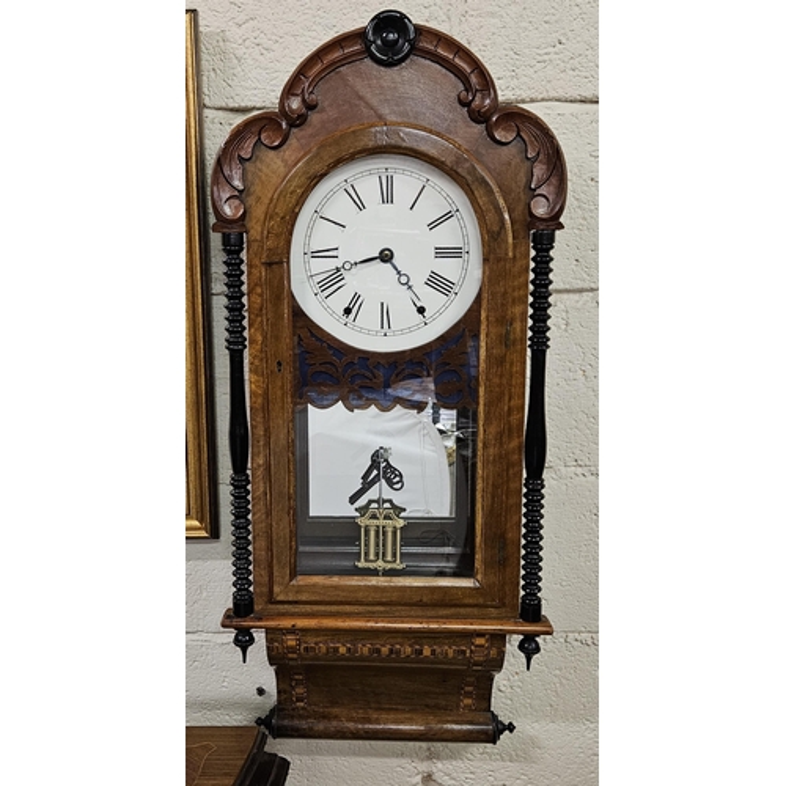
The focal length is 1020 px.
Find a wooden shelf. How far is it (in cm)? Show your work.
Location: (389, 624)
Edges: (222, 621), (552, 628)
Apparent size = sqrt((552 - 222)^2 + (628 - 621)^2) = 330 px
Physical size: about 36.7 cm
Distance = focal length * physical size / apparent size = 1020 * 36.7 / 330 = 113.4 cm
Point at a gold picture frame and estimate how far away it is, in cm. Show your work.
Location: (195, 312)
Edges: (190, 10), (200, 533)
Apparent size = sqrt((200 - 190)^2 + (533 - 10)^2) = 523 px
Physical size: about 65.3 cm
Distance = focal length * physical size / apparent size = 1020 * 65.3 / 523 = 127.4 cm
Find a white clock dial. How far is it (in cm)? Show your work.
Location: (385, 253)
Edges: (351, 345), (422, 161)
Apparent size = sqrt((422 - 351)^2 + (345 - 161)^2) = 197 px
Physical size: about 21.9 cm
Distance = focal length * physical size / apparent size = 1020 * 21.9 / 197 = 113.4 cm
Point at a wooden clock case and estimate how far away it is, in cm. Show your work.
Location: (255, 208)
Edges: (381, 736), (387, 13)
Apparent size = sqrt((387 - 381)^2 + (736 - 13)^2) = 723 px
Physical size: about 80.1 cm
Distance = focal length * physical size / apparent size = 1020 * 80.1 / 723 = 113.0 cm
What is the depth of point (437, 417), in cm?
114.8
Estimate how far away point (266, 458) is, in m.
1.142
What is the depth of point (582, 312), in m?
1.266
